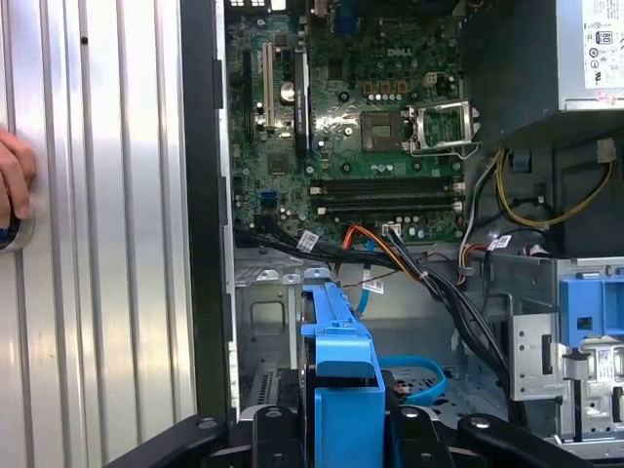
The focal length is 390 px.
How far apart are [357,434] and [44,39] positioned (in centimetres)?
50.3

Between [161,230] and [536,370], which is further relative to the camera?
[161,230]

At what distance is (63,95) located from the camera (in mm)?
413

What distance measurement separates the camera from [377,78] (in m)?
0.407

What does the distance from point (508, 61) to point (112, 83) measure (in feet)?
1.298

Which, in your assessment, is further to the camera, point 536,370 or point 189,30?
point 536,370

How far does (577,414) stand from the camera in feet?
0.900

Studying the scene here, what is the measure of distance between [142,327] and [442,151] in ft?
1.225

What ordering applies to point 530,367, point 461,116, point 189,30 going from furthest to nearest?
1. point 461,116
2. point 530,367
3. point 189,30

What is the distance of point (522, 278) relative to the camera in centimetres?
31.3

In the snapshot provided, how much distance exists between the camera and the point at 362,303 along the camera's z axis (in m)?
0.357

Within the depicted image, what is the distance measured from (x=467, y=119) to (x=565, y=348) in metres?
0.230

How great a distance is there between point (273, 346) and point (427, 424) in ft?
1.064

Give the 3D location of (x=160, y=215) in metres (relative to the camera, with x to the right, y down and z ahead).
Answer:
(-0.162, -0.026, 0.417)

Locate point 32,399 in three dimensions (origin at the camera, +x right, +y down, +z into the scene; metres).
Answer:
(-0.300, 0.172, 0.412)

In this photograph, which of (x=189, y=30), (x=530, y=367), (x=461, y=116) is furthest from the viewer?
(x=461, y=116)

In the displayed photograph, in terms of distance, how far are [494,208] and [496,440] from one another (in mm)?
367

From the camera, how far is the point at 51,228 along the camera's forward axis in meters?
0.413

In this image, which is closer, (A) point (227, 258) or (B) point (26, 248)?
(A) point (227, 258)

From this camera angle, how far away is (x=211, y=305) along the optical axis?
0.247 meters

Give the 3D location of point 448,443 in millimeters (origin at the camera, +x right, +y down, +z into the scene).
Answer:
(41, 60, 113)

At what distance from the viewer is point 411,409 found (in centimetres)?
12.3

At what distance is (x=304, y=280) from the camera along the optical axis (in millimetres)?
268
